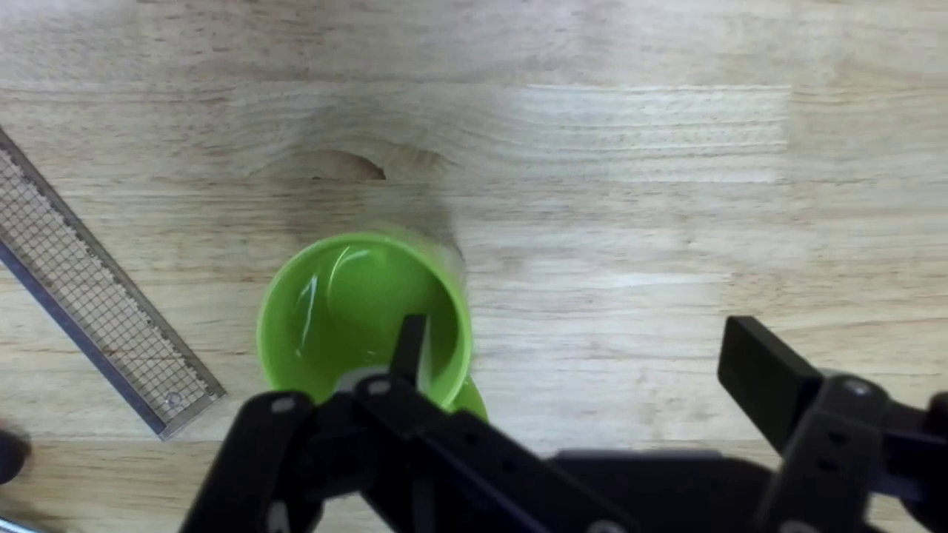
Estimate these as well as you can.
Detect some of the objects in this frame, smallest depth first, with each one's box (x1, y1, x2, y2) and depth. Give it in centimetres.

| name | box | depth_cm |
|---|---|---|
| metal ruler | [0, 130, 225, 440] | 30.0 |
| black plastic part | [0, 431, 29, 485] | 31.6 |

